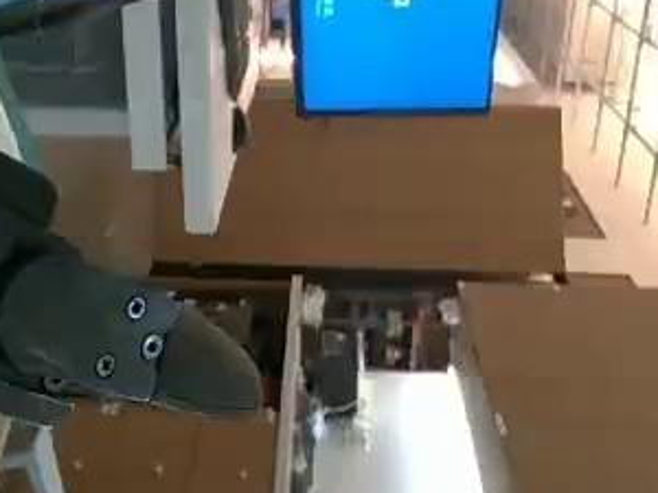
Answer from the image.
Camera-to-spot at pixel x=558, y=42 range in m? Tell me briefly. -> The spot at pixel x=558, y=42 sits 4.88 metres from the camera.
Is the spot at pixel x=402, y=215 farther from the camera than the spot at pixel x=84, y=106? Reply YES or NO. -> YES
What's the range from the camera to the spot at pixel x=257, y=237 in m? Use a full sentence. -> In camera coordinates, the spot at pixel x=257, y=237 has a depth of 3.63 metres.
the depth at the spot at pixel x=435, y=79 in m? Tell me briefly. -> The depth of the spot at pixel x=435, y=79 is 1.49 metres.
